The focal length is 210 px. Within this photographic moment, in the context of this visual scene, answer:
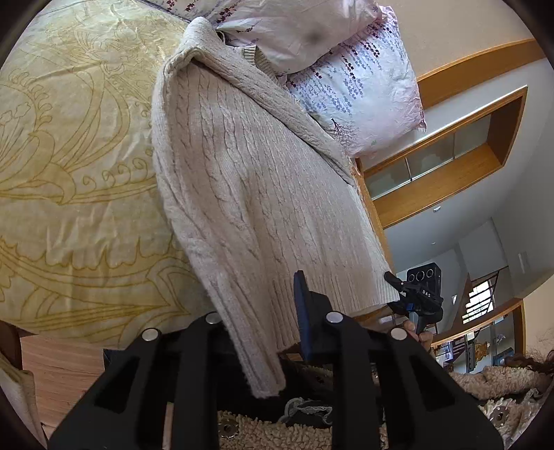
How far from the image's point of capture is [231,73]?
0.205 m

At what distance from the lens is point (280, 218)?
6.91 inches

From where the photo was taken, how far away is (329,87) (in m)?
0.447

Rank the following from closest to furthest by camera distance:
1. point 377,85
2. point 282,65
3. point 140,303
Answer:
point 140,303
point 282,65
point 377,85

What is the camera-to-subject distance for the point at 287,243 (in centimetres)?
16.8

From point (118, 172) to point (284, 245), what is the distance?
12.4 centimetres

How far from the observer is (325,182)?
33.4 cm

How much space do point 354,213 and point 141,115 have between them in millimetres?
389

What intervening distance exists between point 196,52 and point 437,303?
1.686ft

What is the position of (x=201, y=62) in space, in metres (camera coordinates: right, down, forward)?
(-0.082, -0.181, 0.172)

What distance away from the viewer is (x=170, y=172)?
0.313 ft

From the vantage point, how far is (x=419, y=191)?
156.8cm

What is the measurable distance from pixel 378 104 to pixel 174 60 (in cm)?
54.9

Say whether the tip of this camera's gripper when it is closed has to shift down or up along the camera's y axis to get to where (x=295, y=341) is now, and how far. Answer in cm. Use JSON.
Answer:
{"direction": "down", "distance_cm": 4.2}

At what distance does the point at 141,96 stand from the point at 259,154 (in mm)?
119

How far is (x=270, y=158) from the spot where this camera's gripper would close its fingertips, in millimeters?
130

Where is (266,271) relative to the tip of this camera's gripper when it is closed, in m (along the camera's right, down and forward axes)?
(-0.006, -0.006, 0.003)

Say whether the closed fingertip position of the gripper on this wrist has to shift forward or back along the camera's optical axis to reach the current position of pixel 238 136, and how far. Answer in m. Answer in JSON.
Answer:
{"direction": "forward", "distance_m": 0.045}

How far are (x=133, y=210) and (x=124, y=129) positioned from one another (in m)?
0.054

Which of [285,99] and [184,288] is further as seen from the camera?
[285,99]

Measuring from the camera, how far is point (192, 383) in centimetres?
4.5

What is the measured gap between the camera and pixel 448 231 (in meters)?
2.736

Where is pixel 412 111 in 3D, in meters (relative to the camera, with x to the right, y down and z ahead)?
(0.444, -0.373, 0.514)

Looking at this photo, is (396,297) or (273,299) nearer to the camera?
(273,299)

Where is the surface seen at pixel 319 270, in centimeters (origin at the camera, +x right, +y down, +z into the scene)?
(3.9, 4.0, 18.8)

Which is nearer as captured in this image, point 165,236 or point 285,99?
point 165,236

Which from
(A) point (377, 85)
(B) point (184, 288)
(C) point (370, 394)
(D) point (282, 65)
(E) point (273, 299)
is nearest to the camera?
(C) point (370, 394)
